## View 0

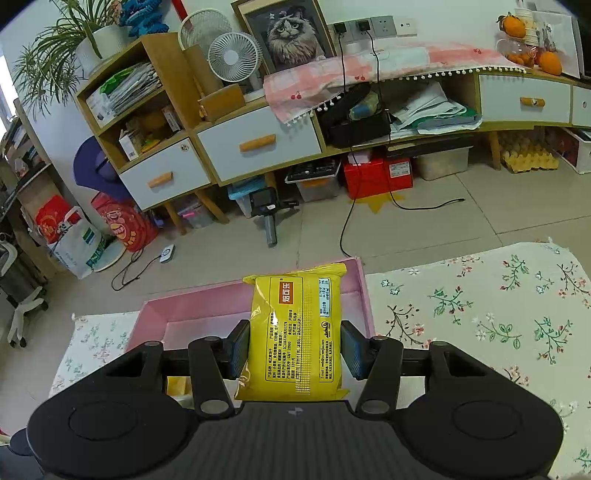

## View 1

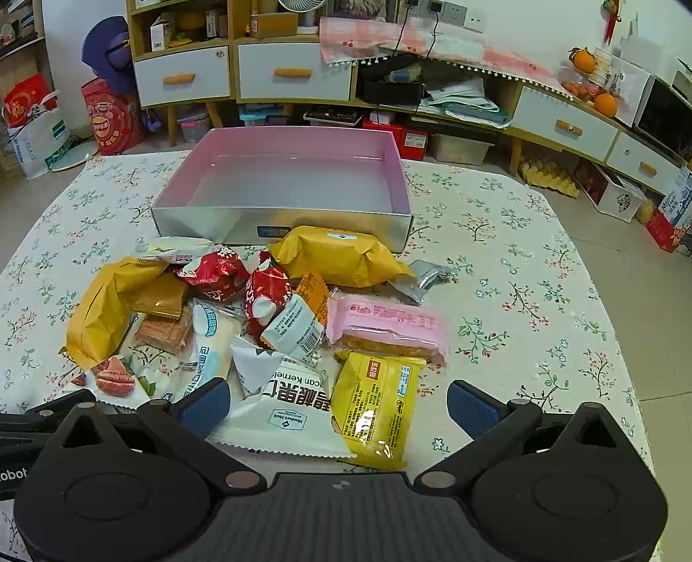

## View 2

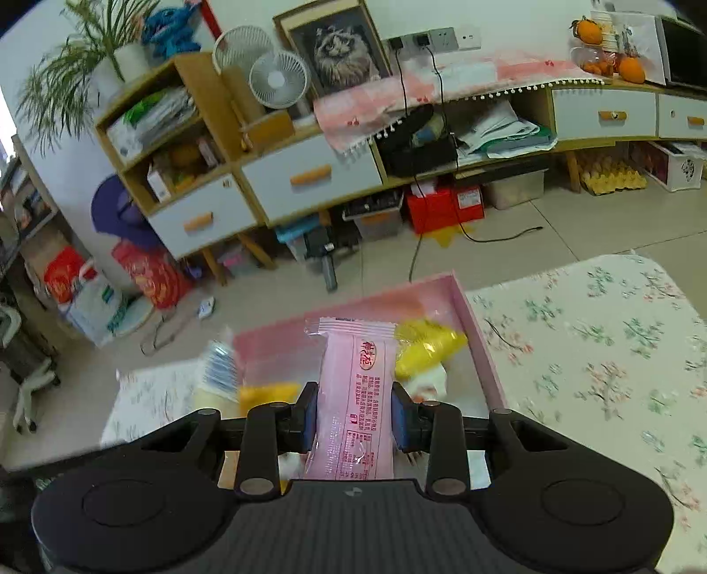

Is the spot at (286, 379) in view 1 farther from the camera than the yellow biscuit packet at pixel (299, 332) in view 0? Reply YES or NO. YES
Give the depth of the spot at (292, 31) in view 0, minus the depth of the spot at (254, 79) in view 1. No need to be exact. -192 mm
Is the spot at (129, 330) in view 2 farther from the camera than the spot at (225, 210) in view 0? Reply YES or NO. YES
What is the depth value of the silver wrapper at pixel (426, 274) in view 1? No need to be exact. 282 mm
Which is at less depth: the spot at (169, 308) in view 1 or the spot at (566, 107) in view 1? the spot at (169, 308) in view 1
